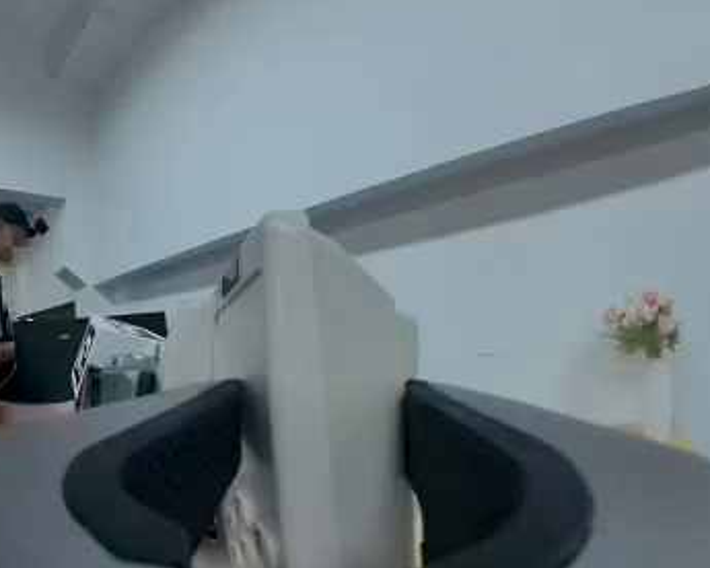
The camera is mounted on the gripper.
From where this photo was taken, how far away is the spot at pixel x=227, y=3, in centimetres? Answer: 117.7
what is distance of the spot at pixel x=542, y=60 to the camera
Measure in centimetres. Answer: 58.5
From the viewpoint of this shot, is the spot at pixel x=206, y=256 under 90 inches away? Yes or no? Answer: yes
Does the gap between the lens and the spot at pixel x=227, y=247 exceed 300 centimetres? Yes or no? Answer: no
